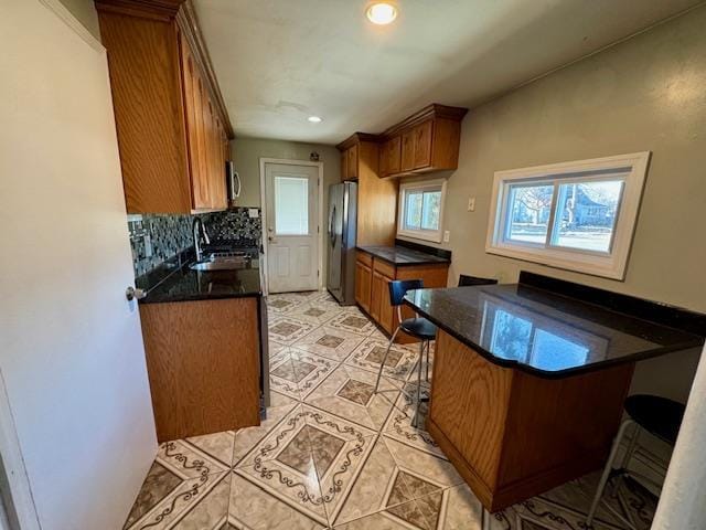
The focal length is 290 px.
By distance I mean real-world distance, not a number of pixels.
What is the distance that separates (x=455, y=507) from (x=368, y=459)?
1.54 feet

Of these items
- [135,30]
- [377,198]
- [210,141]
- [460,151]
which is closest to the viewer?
[135,30]

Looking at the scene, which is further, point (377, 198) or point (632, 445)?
point (377, 198)

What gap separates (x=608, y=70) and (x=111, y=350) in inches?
111

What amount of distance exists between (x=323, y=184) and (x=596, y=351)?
12.7 feet

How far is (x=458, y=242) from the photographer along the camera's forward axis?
2836mm

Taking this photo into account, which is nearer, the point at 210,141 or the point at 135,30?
the point at 135,30

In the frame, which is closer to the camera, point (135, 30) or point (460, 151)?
point (135, 30)

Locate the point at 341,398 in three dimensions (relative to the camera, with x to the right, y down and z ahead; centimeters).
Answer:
(-8, 97, 214)

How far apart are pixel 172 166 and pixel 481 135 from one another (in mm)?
2360

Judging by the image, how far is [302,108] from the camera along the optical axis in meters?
2.78

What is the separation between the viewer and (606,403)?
1486mm

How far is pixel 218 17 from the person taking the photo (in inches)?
57.9

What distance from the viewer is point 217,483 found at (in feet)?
4.81

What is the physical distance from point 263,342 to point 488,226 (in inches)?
78.7

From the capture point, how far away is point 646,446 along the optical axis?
150cm

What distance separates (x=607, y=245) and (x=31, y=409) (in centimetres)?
258

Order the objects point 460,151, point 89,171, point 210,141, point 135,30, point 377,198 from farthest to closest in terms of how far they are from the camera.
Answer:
point 377,198, point 460,151, point 210,141, point 135,30, point 89,171

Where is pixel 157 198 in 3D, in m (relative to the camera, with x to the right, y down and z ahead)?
(-0.96, -0.33, 1.44)

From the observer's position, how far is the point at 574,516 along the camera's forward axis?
1.35 meters

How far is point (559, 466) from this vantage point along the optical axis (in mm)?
1467

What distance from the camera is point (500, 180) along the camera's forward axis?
234 cm

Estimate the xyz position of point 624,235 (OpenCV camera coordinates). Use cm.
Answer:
(147, -16, 158)
